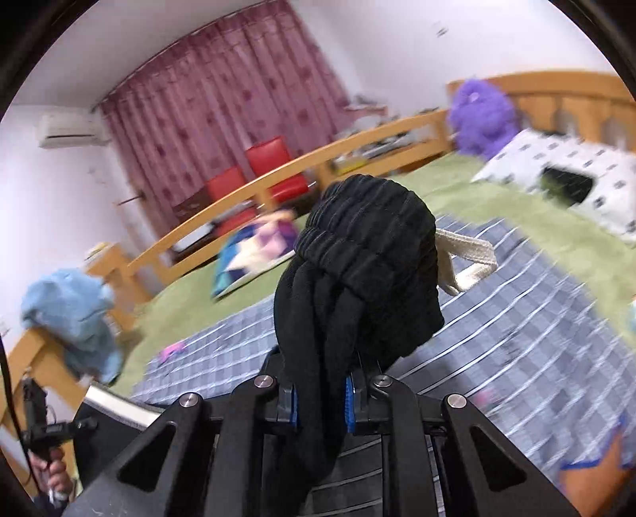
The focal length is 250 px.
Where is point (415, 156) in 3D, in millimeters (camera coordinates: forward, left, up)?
(1015, -441, 545)

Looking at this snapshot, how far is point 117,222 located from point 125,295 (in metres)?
1.127

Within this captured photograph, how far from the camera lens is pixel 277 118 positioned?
1948mm

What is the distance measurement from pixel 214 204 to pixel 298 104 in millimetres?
1632

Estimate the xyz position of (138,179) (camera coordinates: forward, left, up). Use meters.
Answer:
(1.900, 1.927, 0.957)

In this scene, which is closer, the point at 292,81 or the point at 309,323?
the point at 309,323

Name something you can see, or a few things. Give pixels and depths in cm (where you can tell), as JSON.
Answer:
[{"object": "gathered waistband", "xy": [370, 239], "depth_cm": 9.6}, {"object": "white drawstring", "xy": [469, 259]}]

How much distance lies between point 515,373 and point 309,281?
0.297m

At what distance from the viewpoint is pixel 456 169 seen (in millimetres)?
847

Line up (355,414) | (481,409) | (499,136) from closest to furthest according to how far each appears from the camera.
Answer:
(355,414)
(481,409)
(499,136)

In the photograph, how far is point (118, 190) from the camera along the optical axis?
1840 millimetres

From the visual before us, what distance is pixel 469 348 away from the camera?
0.925 feet

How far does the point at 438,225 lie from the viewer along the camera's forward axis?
555 millimetres

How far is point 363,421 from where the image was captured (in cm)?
6.6

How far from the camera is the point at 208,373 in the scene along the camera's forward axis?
438mm

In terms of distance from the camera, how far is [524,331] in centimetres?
24.6

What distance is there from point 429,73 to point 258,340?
1.650 meters

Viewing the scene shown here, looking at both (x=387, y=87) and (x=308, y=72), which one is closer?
(x=387, y=87)
